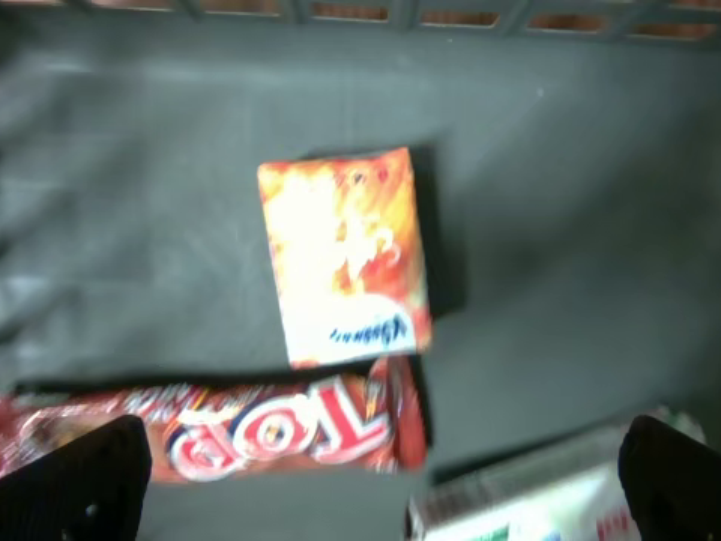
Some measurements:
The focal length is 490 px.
Question: From where this photo was taken, how far away is the surface at column 374, row 48?
1) 0.347 m
2) 0.179 m
Answer: 2) 0.179 m

Question: closest to cam between the surface at column 137, row 142 and the surface at column 561, row 35?
1) the surface at column 137, row 142
2) the surface at column 561, row 35
Answer: 2) the surface at column 561, row 35

Question: Which is the far one, the surface at column 87, row 478 or the surface at column 208, row 284?
1) the surface at column 208, row 284
2) the surface at column 87, row 478
Answer: 1) the surface at column 208, row 284

Question: please estimate depth for the surface at column 143, row 368
1) 0.581 m
2) 0.348 m
3) 0.209 m
Answer: 3) 0.209 m

Question: Using depth, how far is the surface at column 137, row 142 from the surface at column 561, row 35?
1) 0.349 m
2) 0.750 m
3) 0.162 m
4) 1.615 m
Answer: 3) 0.162 m

Question: Judge whether the surface at column 190, row 259 lies more than 0.098 m away from the camera.
1) No
2) Yes
Answer: 2) Yes

Question: Measure the straight-line distance from the surface at column 208, row 284 to the surface at column 87, row 478.
1) 0.128 m
2) 0.532 m
3) 1.084 m
4) 0.261 m
Answer: 1) 0.128 m

